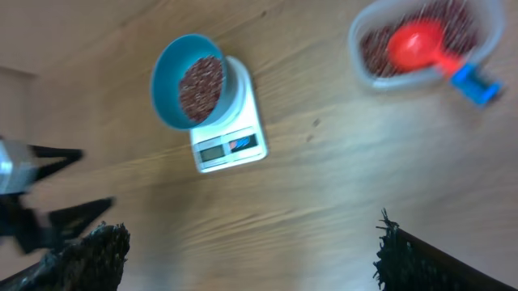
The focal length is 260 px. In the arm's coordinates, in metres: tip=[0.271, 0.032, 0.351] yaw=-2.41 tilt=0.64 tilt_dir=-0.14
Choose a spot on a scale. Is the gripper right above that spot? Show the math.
Scale: at (227, 141)
Spot straight below the gripper: (354, 175)
Offset right in the picture ~ -0.228 m
Offset up in the picture ~ 0.056 m
Picture right, in the arm's axes = (cos(yaw), sin(yaw)) = (cos(-2.41), sin(-2.41)) = (-0.744, -0.668)
Picture up, in the arm's axes = (-sin(yaw), cos(yaw)) = (0.668, -0.744)
Move = offset right * picture right + offset up * picture up = -0.228 * (-0.744, -0.668) + 0.056 * (0.668, -0.744) = (0.207, 0.111) m
Target = tip + move = (0.271, 0.032) + (0.207, 0.111) = (0.478, 0.143) m
Distance to move = sqrt(0.207**2 + 0.111**2) = 0.235 m
Lined up (within 0.02 m)? 0.235 >= 0.02, so no
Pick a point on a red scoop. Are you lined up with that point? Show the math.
Red scoop: at (416, 52)
Spot straight below the gripper: (354, 175)
Offset right in the picture ~ 0.083 m
Offset up in the picture ~ 0.164 m
Picture right, in the arm's axes = (cos(yaw), sin(yaw)) = (cos(-2.41), sin(-2.41)) = (-0.744, -0.668)
Picture up, in the arm's axes = (-sin(yaw), cos(yaw)) = (0.668, -0.744)
Move = offset right * picture right + offset up * picture up = 0.083 * (-0.744, -0.668) + 0.164 * (0.668, -0.744) = (0.048, -0.177) m
Target = tip + move = (0.271, 0.032) + (0.048, -0.177) = (0.319, -0.145) m
Distance to move = sqrt(0.048**2 + (-0.177)**2) = 0.183 m
Lined up (within 0.02 m)? 0.183 >= 0.02, so no
